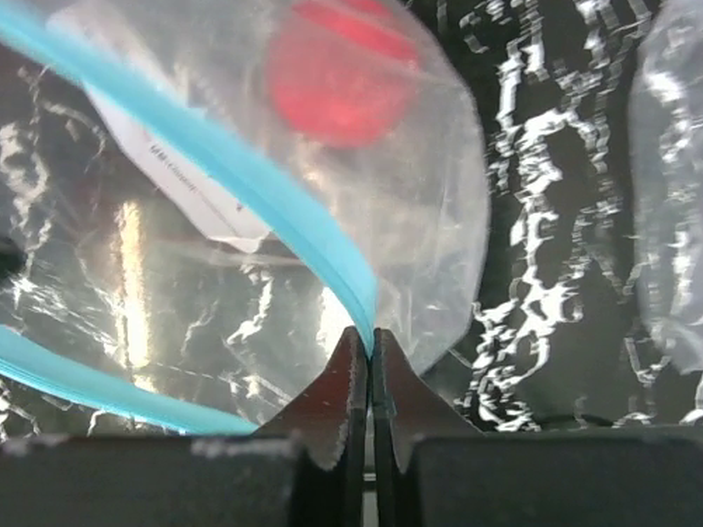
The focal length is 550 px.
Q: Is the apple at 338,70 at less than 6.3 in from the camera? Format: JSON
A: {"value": false}
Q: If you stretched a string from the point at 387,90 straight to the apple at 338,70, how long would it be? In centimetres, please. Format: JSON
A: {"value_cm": 3.1}
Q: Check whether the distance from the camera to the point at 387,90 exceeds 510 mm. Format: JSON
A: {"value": false}
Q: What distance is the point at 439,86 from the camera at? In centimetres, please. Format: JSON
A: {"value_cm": 32.7}
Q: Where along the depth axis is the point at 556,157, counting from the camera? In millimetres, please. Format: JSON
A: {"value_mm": 337}
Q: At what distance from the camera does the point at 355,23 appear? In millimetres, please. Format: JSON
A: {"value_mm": 315}
